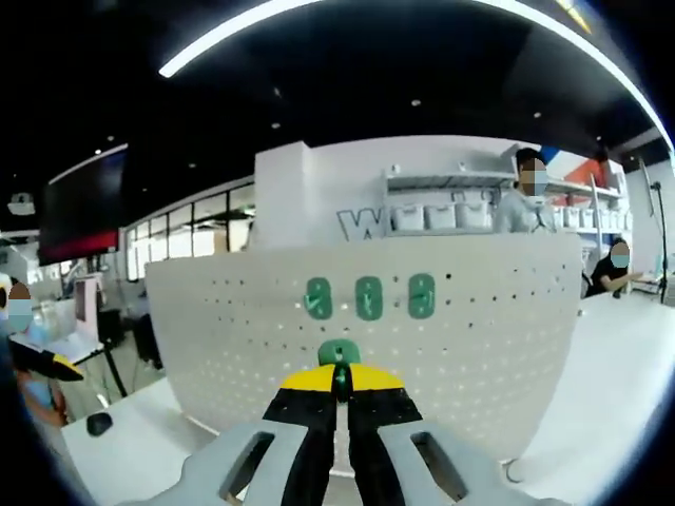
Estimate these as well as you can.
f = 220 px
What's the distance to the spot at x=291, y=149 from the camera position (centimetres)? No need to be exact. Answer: roughly 263 cm
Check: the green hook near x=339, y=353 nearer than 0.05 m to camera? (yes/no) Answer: no
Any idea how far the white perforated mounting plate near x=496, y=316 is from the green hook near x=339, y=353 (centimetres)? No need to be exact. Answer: roughly 17 cm
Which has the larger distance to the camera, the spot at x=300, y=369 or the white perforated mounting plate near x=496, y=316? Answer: the spot at x=300, y=369
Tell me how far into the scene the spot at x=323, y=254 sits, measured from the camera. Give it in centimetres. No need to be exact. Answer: roughly 23 cm
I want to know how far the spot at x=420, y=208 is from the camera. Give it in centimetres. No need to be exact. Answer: roughly 195 cm
